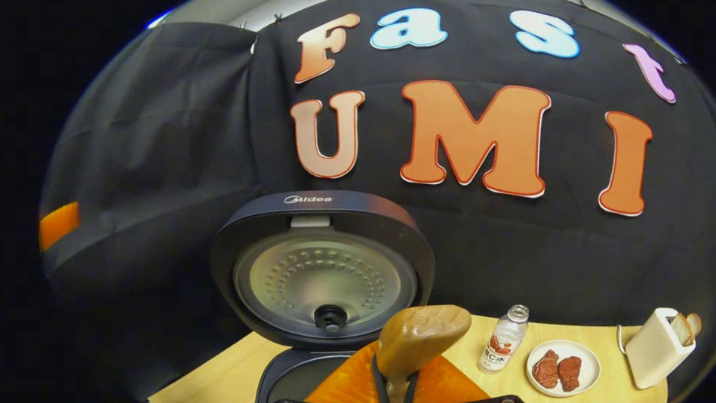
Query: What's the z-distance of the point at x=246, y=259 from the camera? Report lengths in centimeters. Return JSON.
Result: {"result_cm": 21.5}
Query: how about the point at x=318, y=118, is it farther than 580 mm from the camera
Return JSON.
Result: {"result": true}
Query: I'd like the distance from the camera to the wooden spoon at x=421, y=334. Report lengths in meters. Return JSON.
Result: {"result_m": 0.077}
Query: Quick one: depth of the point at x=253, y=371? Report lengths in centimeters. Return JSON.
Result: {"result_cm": 35.5}
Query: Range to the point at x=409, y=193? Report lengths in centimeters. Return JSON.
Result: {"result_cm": 65.3}
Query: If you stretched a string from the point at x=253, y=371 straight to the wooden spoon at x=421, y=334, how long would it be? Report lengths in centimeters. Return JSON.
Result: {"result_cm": 50.9}
